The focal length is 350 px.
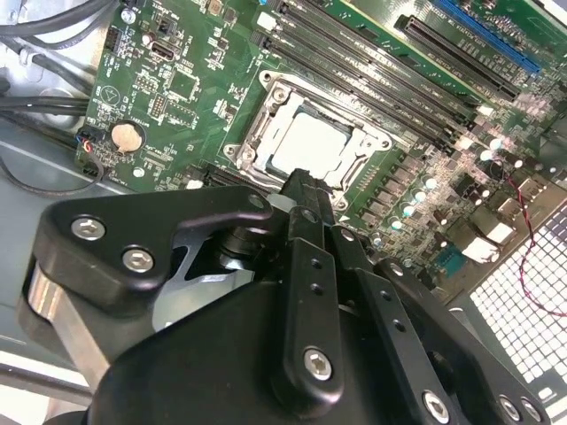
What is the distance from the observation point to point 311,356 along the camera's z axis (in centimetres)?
6.4

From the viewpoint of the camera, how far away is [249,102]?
0.232 meters

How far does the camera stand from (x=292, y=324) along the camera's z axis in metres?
0.068

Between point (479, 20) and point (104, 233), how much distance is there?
0.728 ft

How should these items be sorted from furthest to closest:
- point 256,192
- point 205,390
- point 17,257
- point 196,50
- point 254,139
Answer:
point 254,139
point 196,50
point 17,257
point 256,192
point 205,390

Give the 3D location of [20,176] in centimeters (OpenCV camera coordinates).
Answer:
(-16.5, -2.2, 22.0)

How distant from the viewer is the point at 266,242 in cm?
11.0

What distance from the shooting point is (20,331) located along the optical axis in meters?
0.142

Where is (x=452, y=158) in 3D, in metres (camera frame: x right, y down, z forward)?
(0.114, -0.035, 0.233)

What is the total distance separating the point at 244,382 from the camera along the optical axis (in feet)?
0.199

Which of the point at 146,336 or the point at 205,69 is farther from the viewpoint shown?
the point at 205,69

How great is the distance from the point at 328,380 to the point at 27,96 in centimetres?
28.3

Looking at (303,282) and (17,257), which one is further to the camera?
(17,257)

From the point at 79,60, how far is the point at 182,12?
0.268ft

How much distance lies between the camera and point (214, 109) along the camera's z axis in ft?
0.768

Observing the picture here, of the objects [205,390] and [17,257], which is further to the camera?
[17,257]

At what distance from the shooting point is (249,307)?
77mm

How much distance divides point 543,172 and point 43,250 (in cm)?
29.8

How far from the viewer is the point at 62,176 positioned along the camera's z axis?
0.239 meters

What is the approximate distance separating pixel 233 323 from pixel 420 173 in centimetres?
22.5

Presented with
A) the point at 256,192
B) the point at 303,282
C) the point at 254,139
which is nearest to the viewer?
the point at 303,282

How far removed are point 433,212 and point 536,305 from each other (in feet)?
0.299

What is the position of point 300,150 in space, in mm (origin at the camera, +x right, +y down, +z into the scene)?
(13, -41, 241)
